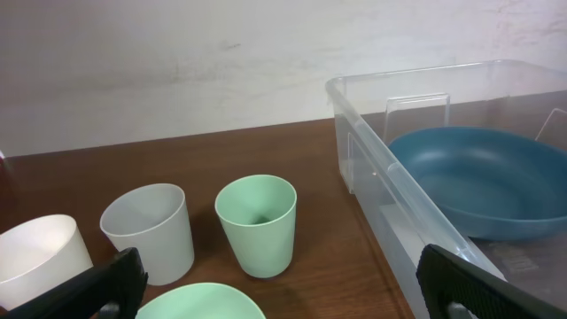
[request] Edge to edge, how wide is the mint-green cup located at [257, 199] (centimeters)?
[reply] It's about 6.5 cm across.
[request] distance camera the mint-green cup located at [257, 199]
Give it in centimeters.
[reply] Roughly 31.5 cm from the viewpoint.
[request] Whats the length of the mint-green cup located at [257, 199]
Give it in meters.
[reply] I'd put the mint-green cup located at [257, 199] at 0.101 m.
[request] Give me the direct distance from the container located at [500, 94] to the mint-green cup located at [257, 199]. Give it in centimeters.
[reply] Close to 38.9 cm.
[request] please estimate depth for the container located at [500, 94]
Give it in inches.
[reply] About 16.5 in from the camera.
